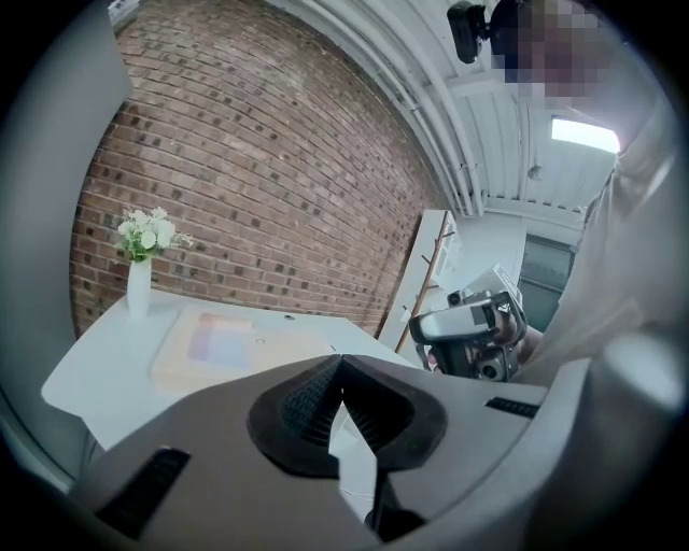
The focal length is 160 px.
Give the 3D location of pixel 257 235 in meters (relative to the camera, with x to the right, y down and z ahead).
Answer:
(-0.399, -0.195, 0.708)

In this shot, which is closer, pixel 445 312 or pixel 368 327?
pixel 445 312

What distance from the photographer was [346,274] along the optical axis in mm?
1138

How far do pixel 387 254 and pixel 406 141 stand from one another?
110.9 centimetres

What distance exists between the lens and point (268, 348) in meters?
0.505

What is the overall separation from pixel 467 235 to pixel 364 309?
2.235 m

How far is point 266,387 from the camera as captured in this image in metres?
0.064

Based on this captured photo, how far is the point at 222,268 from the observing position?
2.104 ft

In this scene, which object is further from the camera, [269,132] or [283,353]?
[269,132]

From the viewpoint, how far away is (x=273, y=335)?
0.601 m

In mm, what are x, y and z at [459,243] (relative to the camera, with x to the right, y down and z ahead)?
(1490, -415, 1792)

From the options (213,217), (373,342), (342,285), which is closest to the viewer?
(213,217)

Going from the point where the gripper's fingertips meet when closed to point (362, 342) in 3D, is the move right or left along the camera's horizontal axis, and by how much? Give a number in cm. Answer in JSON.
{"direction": "right", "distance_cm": 10.1}

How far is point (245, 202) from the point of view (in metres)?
0.633

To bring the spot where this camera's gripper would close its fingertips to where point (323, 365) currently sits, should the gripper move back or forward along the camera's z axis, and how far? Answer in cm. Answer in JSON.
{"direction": "back", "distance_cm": 1.7}

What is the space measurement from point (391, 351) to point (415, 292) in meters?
0.731

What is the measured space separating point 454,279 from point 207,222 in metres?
2.701

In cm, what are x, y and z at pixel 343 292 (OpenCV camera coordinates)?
(1.3, 11.6, 117.0)

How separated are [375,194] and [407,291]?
0.903 meters

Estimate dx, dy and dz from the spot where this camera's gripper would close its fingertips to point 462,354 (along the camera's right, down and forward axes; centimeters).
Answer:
(12.2, 3.1, 3.2)

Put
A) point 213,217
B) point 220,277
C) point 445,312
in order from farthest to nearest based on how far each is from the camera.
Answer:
point 220,277 → point 213,217 → point 445,312

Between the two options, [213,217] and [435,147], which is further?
[435,147]

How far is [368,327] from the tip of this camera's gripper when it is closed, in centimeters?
148.8

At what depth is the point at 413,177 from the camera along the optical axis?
138.6 centimetres

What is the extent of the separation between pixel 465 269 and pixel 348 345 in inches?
92.34

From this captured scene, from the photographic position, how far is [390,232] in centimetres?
133.6

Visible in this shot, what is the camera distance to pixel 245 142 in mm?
541
